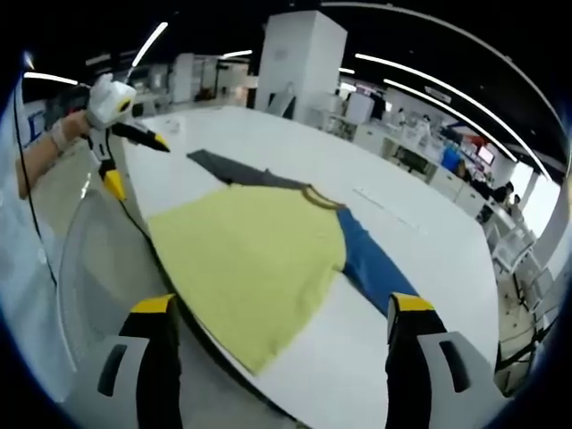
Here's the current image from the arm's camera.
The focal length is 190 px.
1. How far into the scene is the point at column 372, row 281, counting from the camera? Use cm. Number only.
32.0
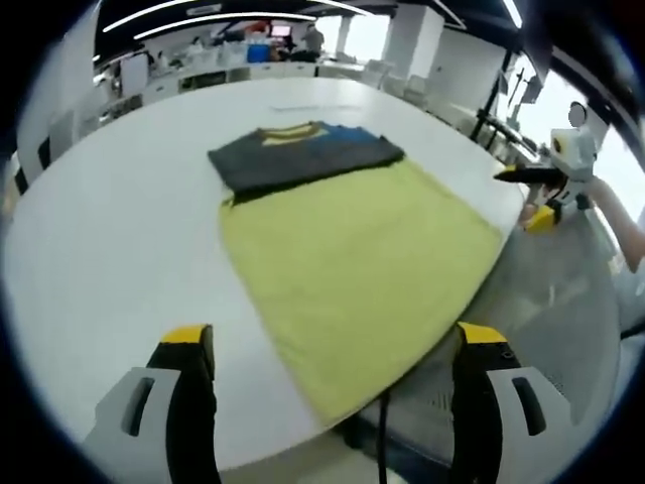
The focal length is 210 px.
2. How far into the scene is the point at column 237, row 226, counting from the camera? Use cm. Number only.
21.2
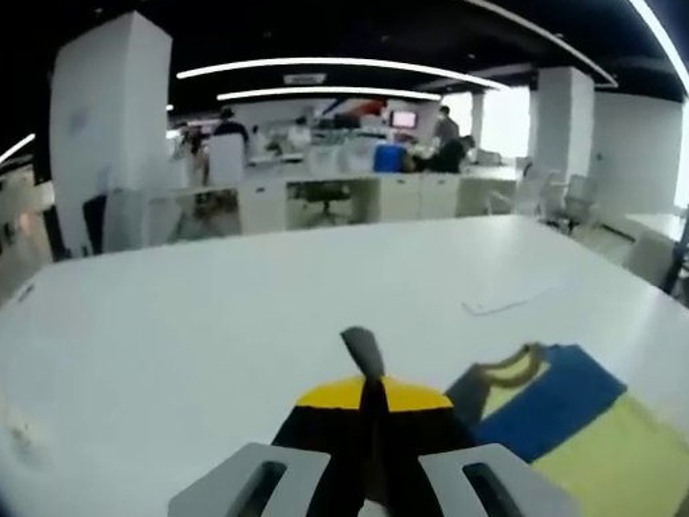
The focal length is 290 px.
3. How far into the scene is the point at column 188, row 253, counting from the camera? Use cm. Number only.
85.9
